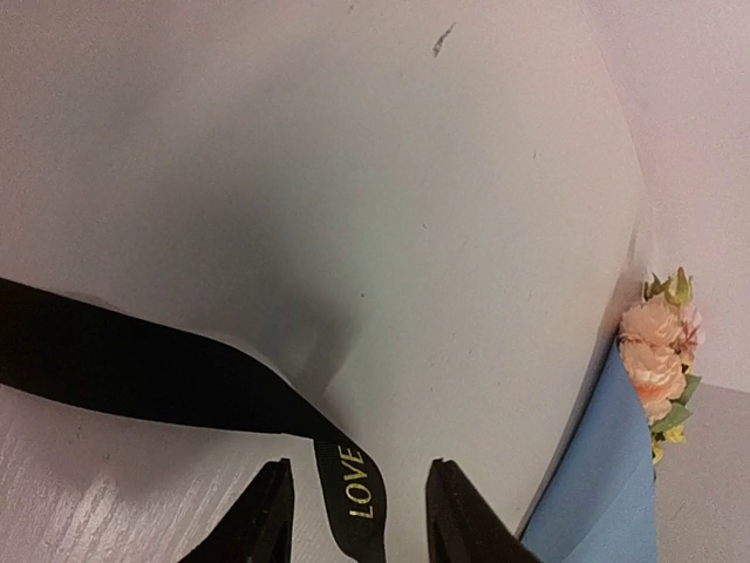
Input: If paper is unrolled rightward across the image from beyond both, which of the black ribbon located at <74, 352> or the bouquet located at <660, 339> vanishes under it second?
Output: the bouquet
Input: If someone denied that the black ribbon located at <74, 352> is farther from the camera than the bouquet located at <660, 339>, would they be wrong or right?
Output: right
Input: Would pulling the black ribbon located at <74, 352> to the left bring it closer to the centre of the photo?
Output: no
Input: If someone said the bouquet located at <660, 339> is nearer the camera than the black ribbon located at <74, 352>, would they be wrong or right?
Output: wrong
